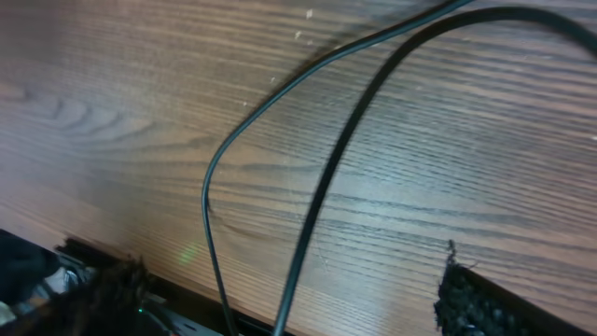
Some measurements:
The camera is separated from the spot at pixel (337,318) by 25 cm.
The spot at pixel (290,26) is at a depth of 14 cm.
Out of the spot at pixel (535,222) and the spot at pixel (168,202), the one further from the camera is the spot at pixel (168,202).
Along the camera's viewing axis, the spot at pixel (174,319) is 31 cm out.
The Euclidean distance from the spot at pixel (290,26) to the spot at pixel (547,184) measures 14 cm.
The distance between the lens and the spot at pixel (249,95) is 17 cm.
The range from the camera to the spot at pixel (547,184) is 14 cm.
